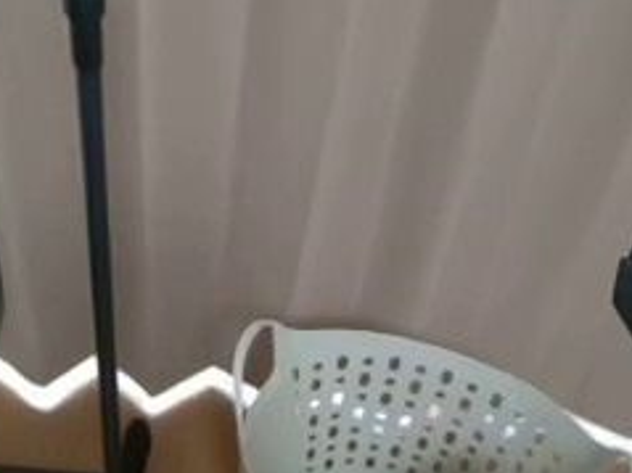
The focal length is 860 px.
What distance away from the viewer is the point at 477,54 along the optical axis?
996 mm

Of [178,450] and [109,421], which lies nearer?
[109,421]

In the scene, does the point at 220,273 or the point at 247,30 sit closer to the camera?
the point at 247,30

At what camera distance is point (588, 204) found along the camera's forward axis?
1.137 m

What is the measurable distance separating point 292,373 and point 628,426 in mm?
667

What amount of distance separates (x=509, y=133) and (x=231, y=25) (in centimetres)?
35.7

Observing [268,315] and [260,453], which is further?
[268,315]

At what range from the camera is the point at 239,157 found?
1.101m

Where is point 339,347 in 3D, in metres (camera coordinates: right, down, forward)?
(0.031, 0.147, 1.123)

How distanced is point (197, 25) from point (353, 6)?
0.570ft

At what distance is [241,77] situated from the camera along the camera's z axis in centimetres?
102.9

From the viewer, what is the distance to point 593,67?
100.8cm

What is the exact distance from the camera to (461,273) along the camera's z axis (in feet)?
3.998

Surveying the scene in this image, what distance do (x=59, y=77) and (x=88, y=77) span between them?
1.144ft

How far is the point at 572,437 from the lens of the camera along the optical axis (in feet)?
3.432

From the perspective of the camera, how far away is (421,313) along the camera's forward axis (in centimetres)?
127.4

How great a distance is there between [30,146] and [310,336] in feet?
1.409

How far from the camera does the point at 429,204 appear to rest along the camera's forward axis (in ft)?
3.743

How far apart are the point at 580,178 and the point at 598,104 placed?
10.8 centimetres

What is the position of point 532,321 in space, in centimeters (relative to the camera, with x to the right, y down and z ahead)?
(31.8, 12.7, 128.0)

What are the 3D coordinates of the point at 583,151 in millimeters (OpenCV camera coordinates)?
(326, -101, 1083)
